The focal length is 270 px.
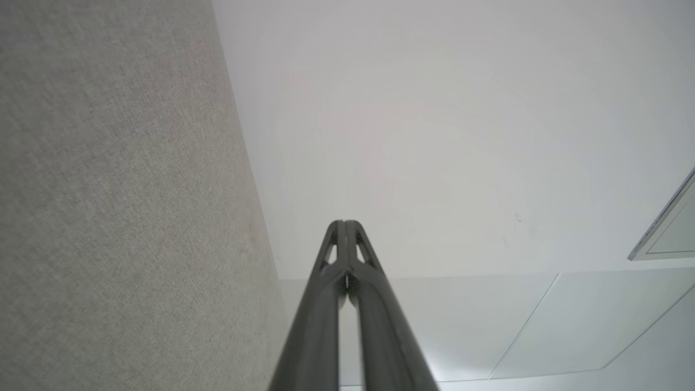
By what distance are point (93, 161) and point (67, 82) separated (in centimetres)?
4.2

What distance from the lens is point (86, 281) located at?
0.136 metres

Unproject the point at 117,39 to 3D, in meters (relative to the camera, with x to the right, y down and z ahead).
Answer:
(-0.144, -0.091, 0.156)

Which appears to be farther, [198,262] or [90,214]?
[198,262]

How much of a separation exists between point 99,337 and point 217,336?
0.126 metres

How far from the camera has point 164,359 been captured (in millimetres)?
187

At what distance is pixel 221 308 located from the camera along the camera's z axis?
26.2 centimetres

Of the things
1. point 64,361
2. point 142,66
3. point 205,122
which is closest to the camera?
point 64,361

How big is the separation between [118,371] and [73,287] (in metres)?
0.066

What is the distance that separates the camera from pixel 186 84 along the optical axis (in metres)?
0.222

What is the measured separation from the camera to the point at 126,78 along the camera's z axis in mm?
163

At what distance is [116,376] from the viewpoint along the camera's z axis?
0.496 ft

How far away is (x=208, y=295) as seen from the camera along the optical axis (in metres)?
0.241

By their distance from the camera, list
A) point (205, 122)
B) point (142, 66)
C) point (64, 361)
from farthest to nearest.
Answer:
point (205, 122), point (142, 66), point (64, 361)

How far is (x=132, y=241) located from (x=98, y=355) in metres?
0.066

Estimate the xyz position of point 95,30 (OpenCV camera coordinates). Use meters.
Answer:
(-0.144, -0.090, 0.142)

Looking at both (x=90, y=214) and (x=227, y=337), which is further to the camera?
(x=227, y=337)

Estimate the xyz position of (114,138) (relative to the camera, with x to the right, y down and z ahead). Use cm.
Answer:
(-14.1, -3.0, 15.5)

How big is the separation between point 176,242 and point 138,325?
60 millimetres

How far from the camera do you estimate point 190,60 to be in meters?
0.229

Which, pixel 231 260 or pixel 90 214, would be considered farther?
pixel 231 260

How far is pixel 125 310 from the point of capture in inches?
6.26

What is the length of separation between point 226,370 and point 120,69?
0.932 ft
